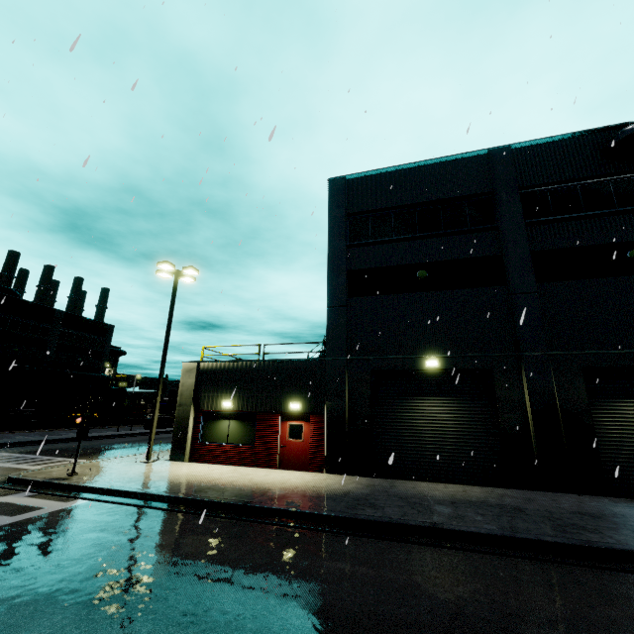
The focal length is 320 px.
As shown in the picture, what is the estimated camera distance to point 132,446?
23.2 m

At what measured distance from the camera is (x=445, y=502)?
31.3 ft

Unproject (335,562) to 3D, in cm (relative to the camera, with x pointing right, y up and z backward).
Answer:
(36, -482, -623)

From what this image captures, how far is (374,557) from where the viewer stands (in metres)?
6.48

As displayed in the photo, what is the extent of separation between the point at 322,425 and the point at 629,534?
9831 mm

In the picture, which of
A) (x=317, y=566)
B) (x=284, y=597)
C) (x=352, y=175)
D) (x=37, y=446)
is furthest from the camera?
(x=37, y=446)

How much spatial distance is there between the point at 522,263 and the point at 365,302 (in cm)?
687

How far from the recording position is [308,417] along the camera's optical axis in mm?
14641

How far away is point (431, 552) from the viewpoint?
6773 mm

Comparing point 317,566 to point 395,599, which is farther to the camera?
point 317,566

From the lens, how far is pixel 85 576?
18.1 ft

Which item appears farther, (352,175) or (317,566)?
(352,175)

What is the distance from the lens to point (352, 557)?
6461 mm

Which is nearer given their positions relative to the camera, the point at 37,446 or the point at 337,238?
the point at 337,238

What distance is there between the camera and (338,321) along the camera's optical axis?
15.2 m

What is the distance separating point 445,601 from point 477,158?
17289 millimetres

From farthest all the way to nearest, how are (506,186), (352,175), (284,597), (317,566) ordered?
1. (352,175)
2. (506,186)
3. (317,566)
4. (284,597)

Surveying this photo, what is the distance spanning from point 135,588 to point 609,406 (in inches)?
605

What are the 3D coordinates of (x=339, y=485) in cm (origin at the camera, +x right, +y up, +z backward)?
(80, -605, -1136)

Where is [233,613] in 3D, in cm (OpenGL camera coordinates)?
(-122, -431, -461)

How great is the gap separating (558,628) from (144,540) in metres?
7.70

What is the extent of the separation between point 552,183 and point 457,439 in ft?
39.7

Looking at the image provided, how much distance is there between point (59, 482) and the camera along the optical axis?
10.8 m
